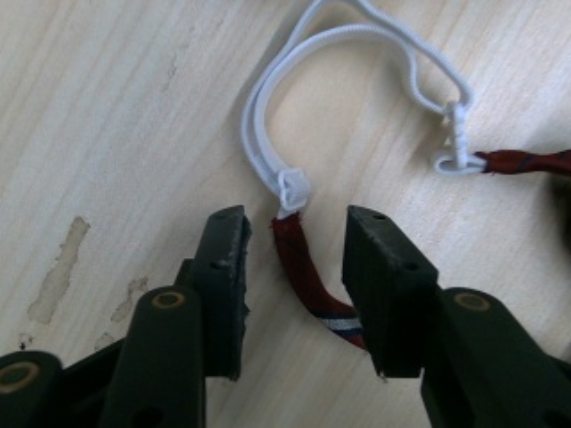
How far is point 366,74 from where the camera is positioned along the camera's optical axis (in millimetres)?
117

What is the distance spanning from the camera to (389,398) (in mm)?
128

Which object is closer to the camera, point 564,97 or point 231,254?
point 231,254

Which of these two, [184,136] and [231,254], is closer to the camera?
[231,254]

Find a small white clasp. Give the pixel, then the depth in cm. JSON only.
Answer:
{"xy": [455, 141], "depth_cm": 11.6}

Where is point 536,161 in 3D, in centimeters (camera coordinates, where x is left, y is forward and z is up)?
(-7.1, 11.4, 1.5)

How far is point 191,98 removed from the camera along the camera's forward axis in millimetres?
117

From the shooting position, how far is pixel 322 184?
12.0 centimetres

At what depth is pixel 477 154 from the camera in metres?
0.12

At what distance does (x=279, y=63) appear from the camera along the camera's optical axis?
0.12m

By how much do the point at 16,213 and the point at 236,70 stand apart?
0.276ft

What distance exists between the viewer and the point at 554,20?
116 mm

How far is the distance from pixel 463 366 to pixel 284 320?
7.1cm

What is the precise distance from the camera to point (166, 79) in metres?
0.12

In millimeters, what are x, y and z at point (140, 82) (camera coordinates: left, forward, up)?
(45, 116, 40)

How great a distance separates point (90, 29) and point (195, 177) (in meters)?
0.06

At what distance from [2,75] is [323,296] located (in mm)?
122
